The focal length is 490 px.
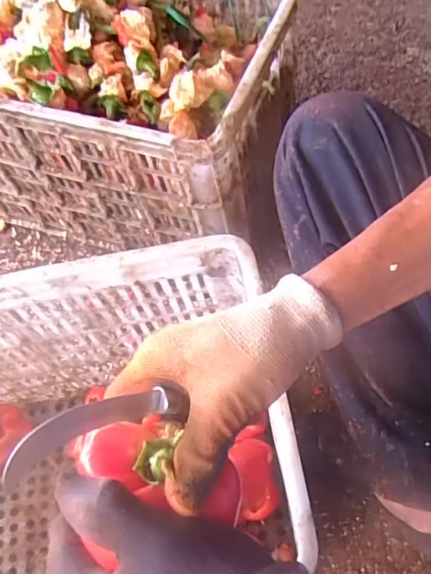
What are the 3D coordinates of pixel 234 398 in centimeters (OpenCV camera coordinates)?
(1.1, 6.5, 27.1)

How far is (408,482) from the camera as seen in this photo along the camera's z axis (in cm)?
50.0

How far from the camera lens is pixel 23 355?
647 mm

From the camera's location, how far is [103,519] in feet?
0.77

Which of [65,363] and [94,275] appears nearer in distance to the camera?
[94,275]

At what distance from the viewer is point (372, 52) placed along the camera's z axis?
0.98 m

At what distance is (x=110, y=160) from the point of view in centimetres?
70.2

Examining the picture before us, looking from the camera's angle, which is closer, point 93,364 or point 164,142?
point 164,142

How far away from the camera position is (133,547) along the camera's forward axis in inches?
9.02

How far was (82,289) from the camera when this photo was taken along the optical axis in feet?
1.85

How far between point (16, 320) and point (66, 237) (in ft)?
1.13

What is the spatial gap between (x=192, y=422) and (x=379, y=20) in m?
0.98

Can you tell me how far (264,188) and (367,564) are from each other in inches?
21.80

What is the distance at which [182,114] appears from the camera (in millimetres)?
687

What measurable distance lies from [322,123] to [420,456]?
0.35 m

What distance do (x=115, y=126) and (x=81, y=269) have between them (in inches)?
7.59

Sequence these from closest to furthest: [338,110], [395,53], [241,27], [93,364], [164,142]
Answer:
[338,110] → [164,142] → [93,364] → [241,27] → [395,53]

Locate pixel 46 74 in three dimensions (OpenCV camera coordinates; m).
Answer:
(-0.203, -0.253, 0.696)

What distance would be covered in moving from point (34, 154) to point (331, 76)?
0.56 metres

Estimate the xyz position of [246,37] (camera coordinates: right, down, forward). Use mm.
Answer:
(53, -358, 796)

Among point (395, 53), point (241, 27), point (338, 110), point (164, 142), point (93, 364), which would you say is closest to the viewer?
point (338, 110)

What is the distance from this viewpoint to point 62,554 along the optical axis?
0.878 ft

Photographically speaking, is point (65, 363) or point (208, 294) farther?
point (65, 363)
